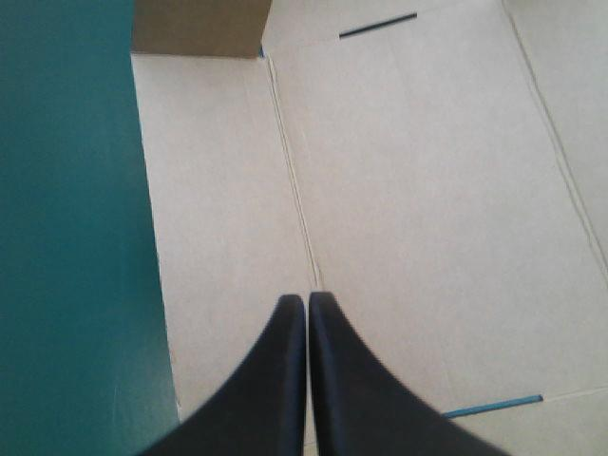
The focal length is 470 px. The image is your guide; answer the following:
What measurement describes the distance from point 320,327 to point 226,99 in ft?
0.953

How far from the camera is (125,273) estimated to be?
0.344 m

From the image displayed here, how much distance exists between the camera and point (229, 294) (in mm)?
327

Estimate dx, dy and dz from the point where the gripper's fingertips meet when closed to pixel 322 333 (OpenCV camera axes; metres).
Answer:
(0.003, -0.006, -0.026)

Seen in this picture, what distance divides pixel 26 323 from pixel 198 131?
7.45 inches

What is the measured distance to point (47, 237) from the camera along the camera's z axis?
36.2 cm

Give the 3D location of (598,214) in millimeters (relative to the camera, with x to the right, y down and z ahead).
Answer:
(186, 6, 296)

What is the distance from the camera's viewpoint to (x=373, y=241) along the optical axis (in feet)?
1.040

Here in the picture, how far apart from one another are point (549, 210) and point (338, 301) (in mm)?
147

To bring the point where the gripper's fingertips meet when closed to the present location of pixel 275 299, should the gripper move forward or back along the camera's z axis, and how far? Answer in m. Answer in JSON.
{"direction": "forward", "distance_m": 0.200}

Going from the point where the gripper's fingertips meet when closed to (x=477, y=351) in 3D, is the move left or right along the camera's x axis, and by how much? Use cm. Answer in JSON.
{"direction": "right", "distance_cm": 10.7}

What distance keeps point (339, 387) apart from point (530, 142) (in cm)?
28.8

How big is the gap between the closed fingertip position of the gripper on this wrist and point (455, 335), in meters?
0.206

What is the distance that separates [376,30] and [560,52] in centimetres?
12.5

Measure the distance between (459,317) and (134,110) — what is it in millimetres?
283

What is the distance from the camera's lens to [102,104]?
1.245 feet

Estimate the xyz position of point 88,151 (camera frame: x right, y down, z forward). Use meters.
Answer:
(-0.166, -0.042, 0.372)

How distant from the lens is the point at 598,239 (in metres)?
0.293

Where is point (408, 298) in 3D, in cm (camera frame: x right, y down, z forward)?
(7.0, 6.1, 30.5)

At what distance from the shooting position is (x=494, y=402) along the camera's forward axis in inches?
11.18

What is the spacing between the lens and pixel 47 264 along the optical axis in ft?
1.170

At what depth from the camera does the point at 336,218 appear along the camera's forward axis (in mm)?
324
